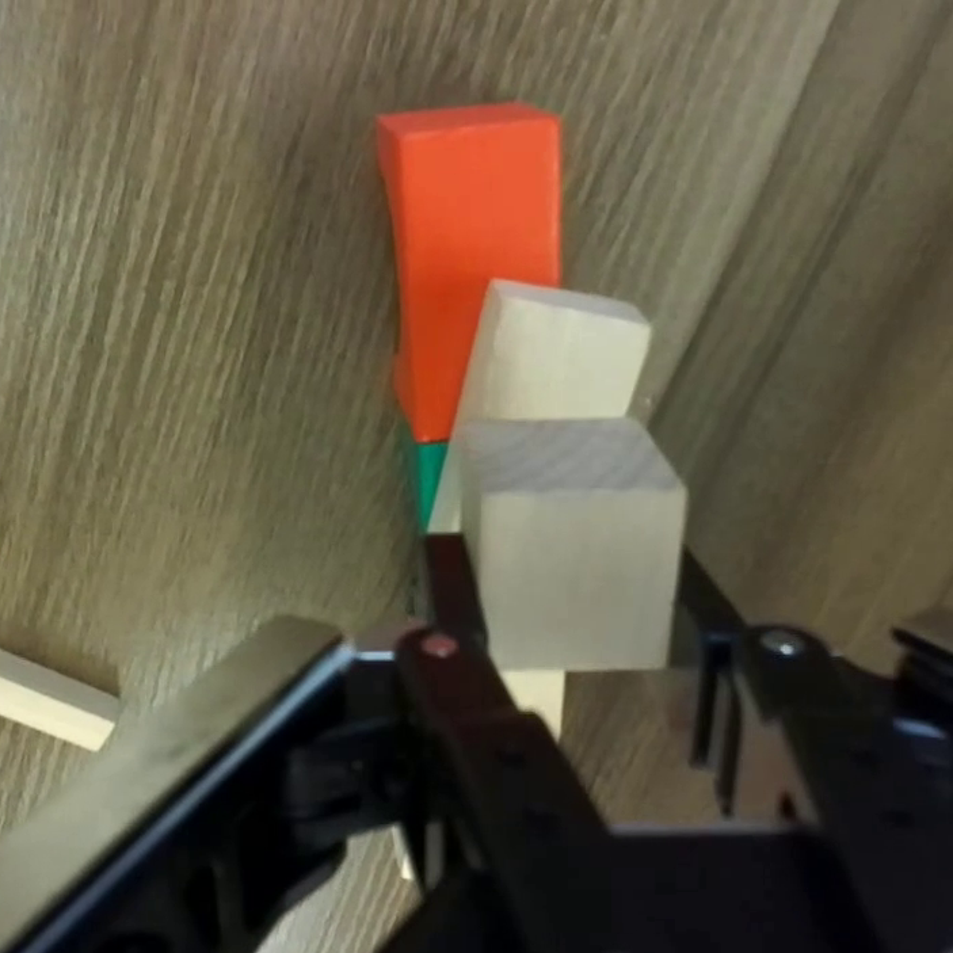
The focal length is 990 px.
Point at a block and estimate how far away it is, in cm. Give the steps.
Pixel: (469, 160)
Edges: (398, 277), (559, 267)
Apparent size = √((559 - 398)² + (277 - 267)²) = 161 px
Physical size ≈ 3.0 cm
Depth = focal length × physical size / apparent size = 990 × 3.0 / 161 = 18.4 cm
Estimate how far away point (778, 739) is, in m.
0.10
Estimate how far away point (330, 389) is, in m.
0.22
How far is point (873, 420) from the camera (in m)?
0.24
